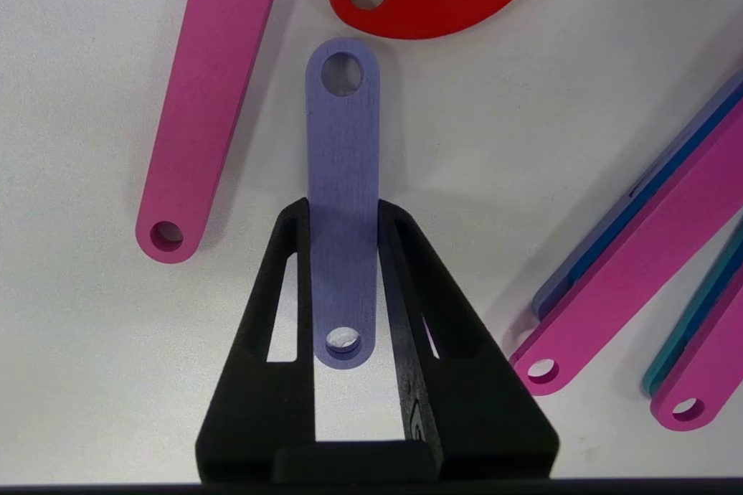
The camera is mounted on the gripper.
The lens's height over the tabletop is 123 mm.
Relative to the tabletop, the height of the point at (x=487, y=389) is 66 mm.
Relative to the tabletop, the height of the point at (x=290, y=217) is 17 mm.
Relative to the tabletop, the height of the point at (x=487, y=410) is 70 mm.
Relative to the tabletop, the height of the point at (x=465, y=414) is 71 mm.
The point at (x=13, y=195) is 0 mm above the tabletop.
